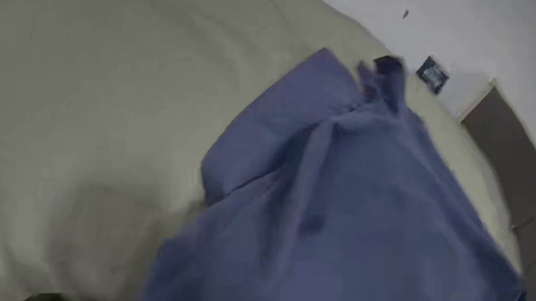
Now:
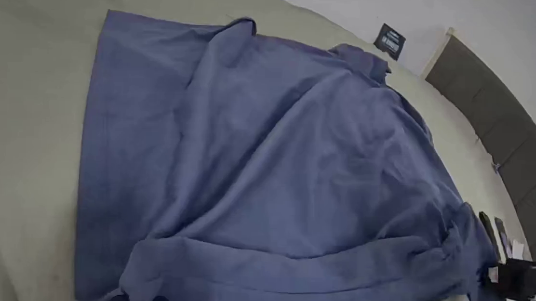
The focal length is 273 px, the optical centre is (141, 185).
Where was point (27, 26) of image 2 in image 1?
out of view
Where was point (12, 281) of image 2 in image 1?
out of view
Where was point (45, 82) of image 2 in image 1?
[70, 6]
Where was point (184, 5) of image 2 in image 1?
out of view
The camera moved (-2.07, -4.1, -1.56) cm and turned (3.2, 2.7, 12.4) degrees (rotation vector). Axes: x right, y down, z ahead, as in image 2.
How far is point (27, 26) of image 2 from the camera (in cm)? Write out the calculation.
In image 1: out of view, so can't triangulate
Depth by eye: about 31.0 cm
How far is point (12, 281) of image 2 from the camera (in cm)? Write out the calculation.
In image 1: out of view, so can't triangulate
Depth by eye: about 14.0 cm
